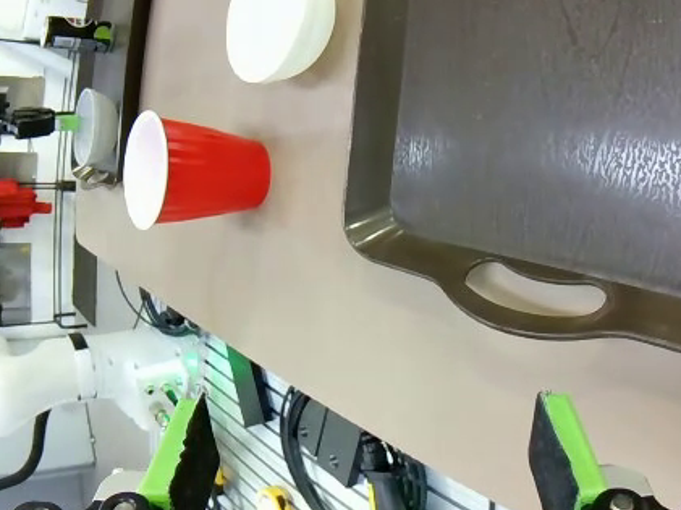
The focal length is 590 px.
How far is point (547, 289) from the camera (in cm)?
30.1
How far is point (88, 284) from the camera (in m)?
3.69
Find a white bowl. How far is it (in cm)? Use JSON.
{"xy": [282, 4], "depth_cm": 40.8}
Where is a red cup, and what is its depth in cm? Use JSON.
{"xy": [185, 172], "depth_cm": 44.0}
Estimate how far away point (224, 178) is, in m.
0.47
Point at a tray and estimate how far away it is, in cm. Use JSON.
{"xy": [594, 75], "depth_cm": 27.6}
